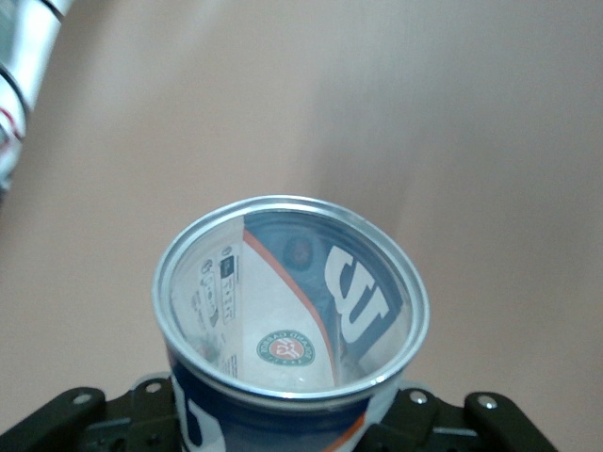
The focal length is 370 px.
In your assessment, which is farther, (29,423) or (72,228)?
(72,228)

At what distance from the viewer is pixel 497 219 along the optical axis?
31.9 cm

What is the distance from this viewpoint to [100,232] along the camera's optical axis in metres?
0.337

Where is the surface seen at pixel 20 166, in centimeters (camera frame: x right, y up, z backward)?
(-26.8, 6.0, -34.1)

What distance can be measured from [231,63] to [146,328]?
10.03 inches

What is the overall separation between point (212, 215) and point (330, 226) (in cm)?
4.6

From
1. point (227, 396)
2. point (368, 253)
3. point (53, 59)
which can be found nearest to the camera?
point (227, 396)

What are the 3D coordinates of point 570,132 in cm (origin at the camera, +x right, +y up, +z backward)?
(23.3, 8.6, -31.6)

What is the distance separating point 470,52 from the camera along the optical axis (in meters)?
0.321

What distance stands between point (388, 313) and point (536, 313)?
25.3 centimetres

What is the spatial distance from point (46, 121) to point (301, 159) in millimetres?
242

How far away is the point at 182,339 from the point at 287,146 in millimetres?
255

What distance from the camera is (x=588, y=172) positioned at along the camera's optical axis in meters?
0.315

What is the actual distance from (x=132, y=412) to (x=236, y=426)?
0.110 feet

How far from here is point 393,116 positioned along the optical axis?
0.324 m

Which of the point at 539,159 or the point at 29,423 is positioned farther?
the point at 539,159

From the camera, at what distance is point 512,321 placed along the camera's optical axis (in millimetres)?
318

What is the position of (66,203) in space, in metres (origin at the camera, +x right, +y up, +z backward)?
(-0.222, 0.025, -0.338)

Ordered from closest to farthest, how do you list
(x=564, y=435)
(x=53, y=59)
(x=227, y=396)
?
(x=227, y=396) < (x=564, y=435) < (x=53, y=59)

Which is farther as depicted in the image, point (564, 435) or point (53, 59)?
point (53, 59)

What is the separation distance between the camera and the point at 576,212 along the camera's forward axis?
316 millimetres

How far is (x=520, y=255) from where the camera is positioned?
0.318m

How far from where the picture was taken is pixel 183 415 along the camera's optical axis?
0.332 feet
